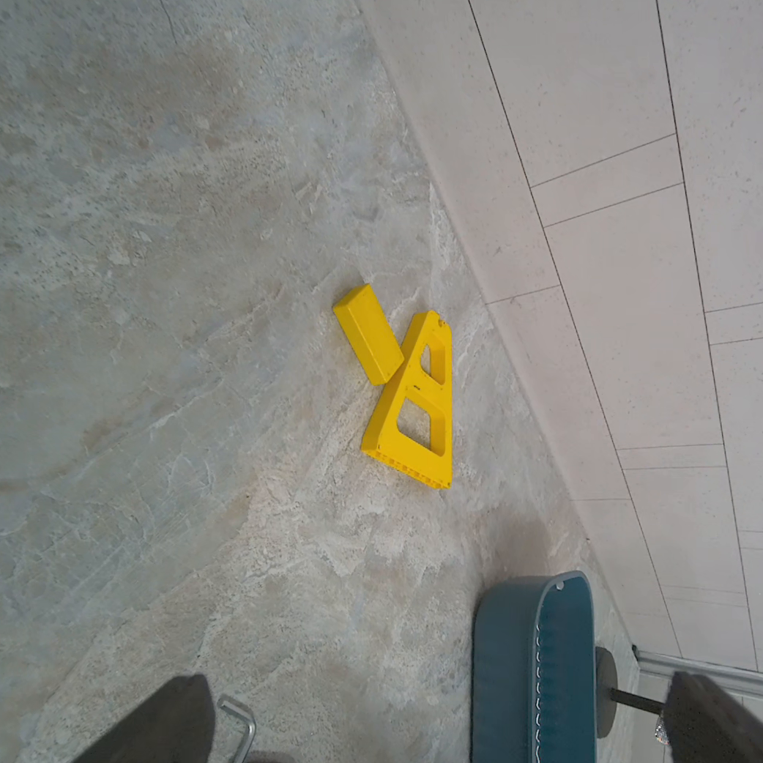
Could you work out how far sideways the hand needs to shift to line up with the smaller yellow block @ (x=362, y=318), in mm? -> 54 mm left
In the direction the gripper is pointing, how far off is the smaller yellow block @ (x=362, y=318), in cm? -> 25.5 cm
